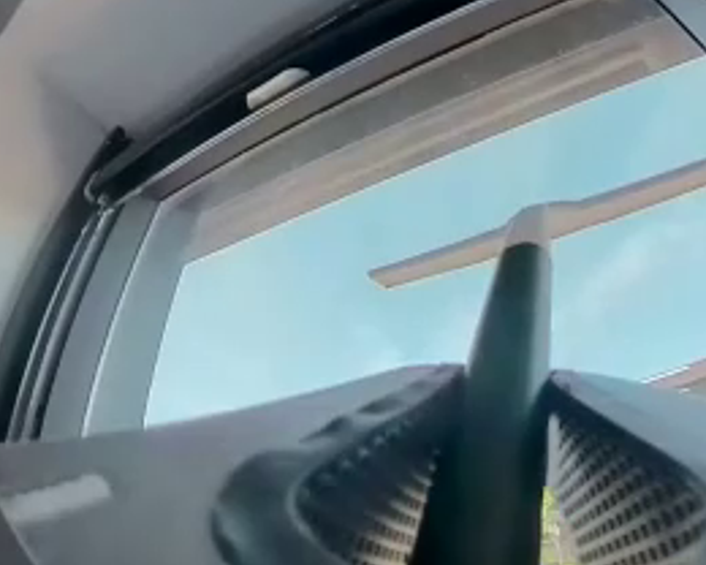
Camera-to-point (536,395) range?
I'd say 105 mm.
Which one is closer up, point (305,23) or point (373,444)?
I'd say point (373,444).
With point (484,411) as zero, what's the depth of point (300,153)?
Point (300,153) is 371 mm farther back.
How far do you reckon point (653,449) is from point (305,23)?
Around 516 mm, point to point.
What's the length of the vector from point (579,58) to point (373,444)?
344 mm or so.
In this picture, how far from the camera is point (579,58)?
Point (579,58) sits about 279 mm away.
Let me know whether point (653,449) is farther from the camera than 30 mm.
yep
